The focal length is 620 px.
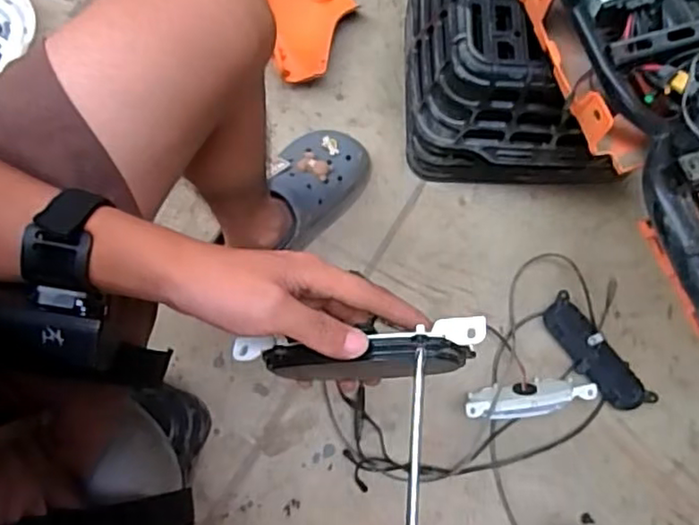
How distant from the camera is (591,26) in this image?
0.598 meters

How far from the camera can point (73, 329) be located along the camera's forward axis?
36.2cm

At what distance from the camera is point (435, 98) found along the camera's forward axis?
711 mm

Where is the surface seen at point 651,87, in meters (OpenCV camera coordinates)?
(0.279, -0.162, 0.578)

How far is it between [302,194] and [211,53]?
378mm

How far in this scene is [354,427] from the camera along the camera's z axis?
758mm

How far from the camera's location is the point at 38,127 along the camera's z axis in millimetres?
382

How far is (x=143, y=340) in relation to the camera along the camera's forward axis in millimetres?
509

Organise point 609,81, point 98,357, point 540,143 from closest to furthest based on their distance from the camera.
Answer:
point 98,357
point 609,81
point 540,143

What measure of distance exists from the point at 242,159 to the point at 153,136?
0.463 ft

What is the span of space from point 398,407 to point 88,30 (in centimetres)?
55.0

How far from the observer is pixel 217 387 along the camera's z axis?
77.3 centimetres

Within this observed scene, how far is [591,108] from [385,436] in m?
0.439

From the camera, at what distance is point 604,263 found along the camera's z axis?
0.817 meters

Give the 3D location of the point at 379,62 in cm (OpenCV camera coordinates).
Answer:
(4.3, -28.8, 90.0)

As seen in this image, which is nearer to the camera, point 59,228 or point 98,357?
point 59,228

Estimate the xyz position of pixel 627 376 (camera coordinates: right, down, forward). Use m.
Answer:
(0.335, 0.137, 0.751)

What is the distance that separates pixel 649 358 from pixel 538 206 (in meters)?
0.240

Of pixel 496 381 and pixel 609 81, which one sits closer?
pixel 609 81

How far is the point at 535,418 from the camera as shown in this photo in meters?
0.766

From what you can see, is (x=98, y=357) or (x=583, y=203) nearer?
(x=98, y=357)

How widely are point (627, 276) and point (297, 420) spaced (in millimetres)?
464

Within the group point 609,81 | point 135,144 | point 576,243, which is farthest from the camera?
point 576,243
